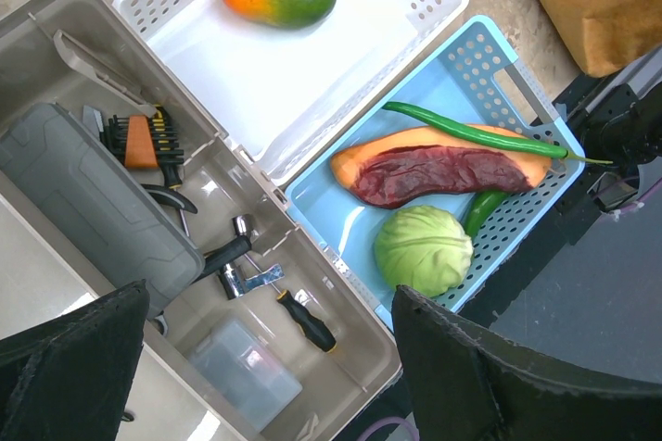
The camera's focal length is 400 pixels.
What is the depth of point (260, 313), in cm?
43.5
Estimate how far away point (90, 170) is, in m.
0.329
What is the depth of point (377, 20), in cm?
46.8
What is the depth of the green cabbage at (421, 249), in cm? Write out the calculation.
True span ≈ 9.8 cm
Opposite edges: (375, 242), (472, 258)
Apparent span = √((472 - 375)² + (258 - 242)²) = 98 px
Depth = focal length · true span / apparent span = 400 · 9.8 / 98 = 40.0 cm
